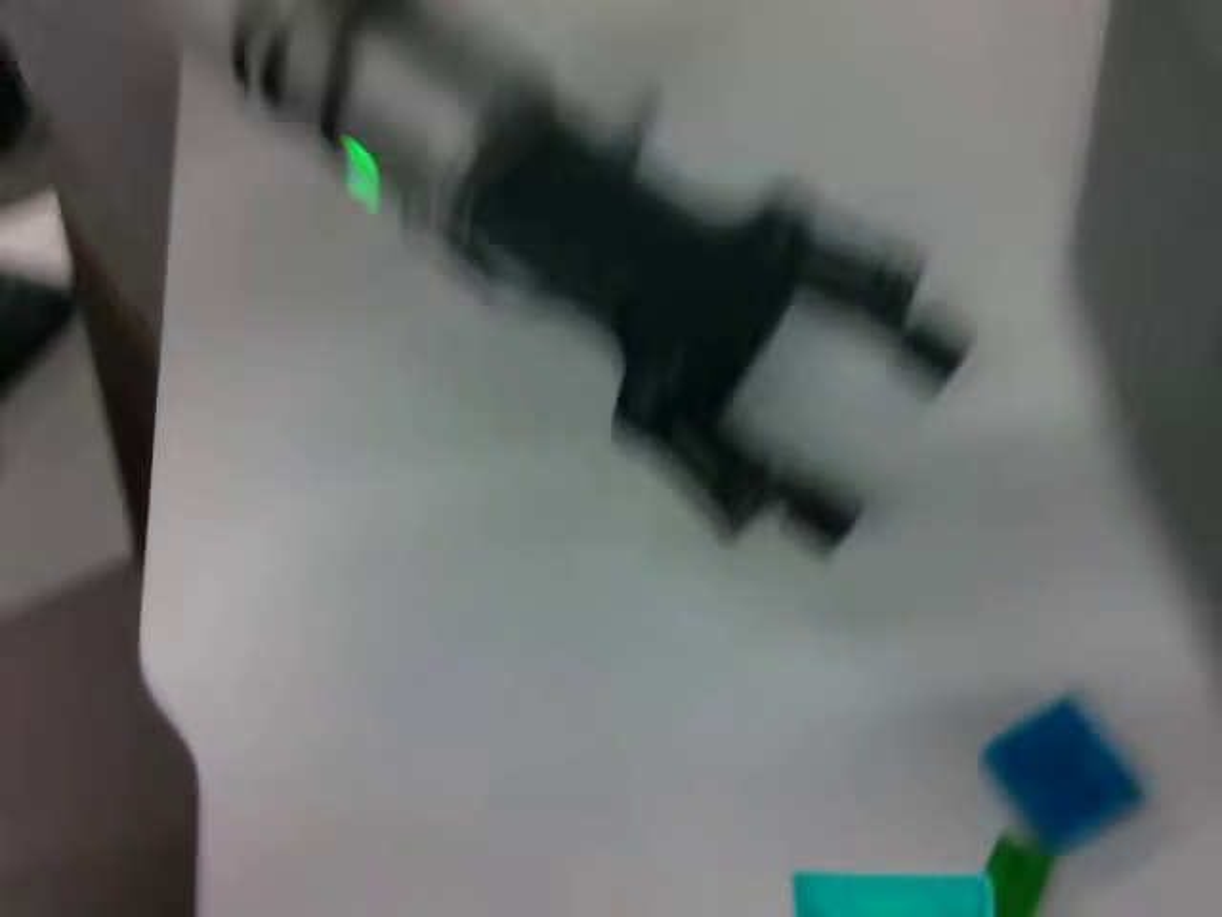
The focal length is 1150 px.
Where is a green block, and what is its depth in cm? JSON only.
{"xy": [1020, 870], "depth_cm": 31.0}
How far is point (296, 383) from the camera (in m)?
0.459
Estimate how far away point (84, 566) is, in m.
0.678
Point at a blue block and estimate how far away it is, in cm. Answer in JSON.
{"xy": [1062, 774], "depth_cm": 32.2}
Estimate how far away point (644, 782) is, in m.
0.348
